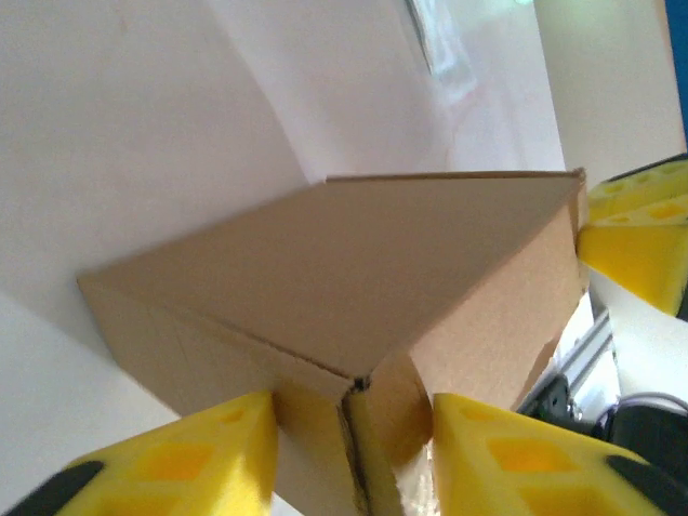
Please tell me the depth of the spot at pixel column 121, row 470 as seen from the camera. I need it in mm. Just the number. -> 63
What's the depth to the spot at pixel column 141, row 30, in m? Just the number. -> 0.212
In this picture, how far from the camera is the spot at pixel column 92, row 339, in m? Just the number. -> 0.186
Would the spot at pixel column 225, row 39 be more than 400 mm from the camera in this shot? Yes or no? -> No.
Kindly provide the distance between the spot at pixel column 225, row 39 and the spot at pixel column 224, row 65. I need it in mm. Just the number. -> 16
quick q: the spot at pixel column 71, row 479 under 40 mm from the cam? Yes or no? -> No.
